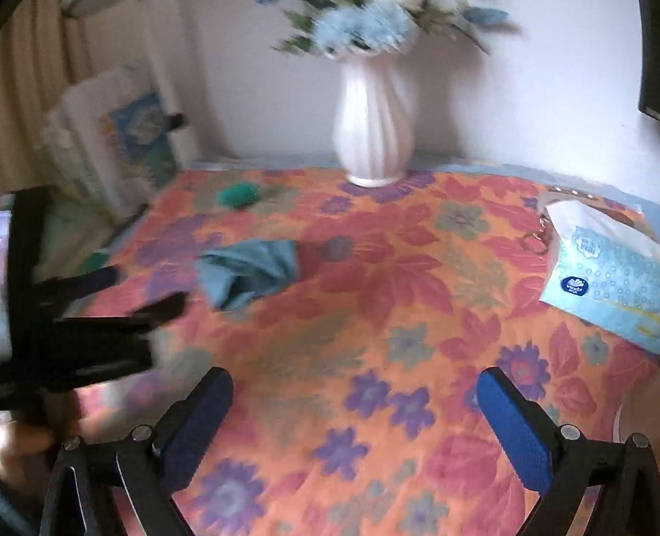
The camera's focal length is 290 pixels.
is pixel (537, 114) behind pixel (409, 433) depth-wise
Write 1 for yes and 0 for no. 1
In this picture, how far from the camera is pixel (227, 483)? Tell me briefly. Around 13.1 cm.
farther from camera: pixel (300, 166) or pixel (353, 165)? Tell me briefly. Looks like pixel (300, 166).
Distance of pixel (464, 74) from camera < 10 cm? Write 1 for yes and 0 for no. 0
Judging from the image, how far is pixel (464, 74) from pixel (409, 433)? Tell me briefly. Best guess: 41.9 cm.
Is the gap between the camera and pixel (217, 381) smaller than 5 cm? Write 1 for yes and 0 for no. 0
